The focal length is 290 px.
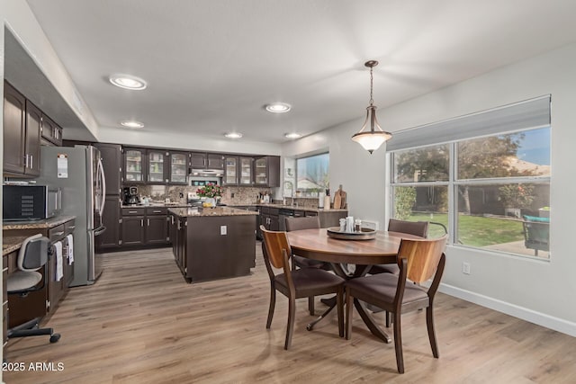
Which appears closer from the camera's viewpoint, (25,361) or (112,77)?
(25,361)

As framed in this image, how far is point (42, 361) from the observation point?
1.95 meters

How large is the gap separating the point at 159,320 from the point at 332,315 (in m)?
1.57

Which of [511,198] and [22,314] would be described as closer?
[22,314]

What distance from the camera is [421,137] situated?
3.69m

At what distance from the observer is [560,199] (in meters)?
2.47

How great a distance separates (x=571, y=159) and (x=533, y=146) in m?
0.40

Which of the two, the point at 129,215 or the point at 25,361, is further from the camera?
the point at 129,215

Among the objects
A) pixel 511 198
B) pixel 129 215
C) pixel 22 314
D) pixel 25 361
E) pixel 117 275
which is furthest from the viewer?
pixel 129 215

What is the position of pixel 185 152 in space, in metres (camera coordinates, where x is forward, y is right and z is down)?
(6.30, -2.23, -0.87)

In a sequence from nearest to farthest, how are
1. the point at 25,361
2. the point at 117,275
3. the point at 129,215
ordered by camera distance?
1. the point at 25,361
2. the point at 117,275
3. the point at 129,215

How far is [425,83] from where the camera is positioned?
10.6 ft

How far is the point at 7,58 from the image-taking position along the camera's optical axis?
204 cm

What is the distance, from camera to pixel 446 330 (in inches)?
95.4

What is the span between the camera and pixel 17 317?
2.37 m

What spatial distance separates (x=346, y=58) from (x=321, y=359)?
2479 millimetres

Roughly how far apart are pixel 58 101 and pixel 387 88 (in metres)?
3.52

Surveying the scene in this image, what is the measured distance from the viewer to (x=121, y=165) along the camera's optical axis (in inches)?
225

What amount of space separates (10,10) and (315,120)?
3.78 meters

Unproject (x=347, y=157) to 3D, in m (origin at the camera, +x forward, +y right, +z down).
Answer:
(4.87, 1.01, -0.58)

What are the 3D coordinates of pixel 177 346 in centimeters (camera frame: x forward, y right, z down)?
(215, -82, 116)

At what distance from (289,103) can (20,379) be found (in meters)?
3.63

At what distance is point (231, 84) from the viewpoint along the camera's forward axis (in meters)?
3.32
